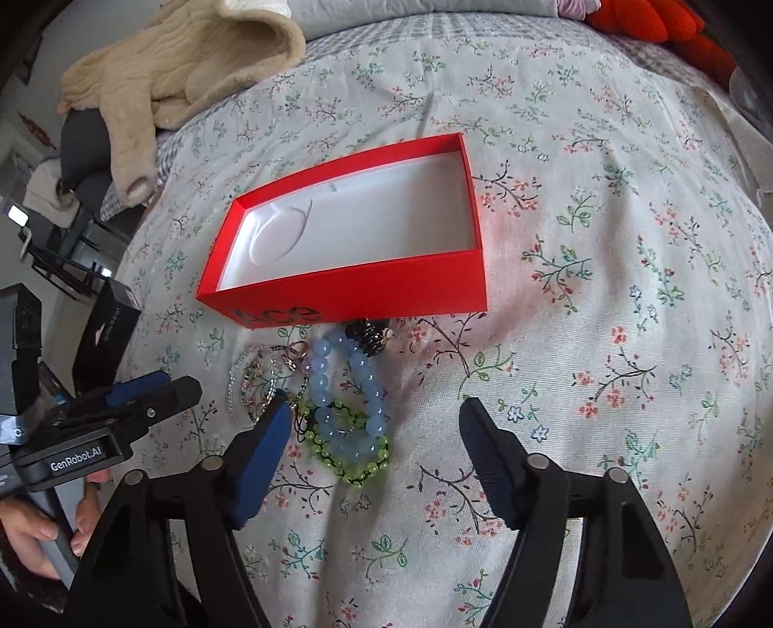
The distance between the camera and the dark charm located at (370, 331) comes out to 18 centimeters.
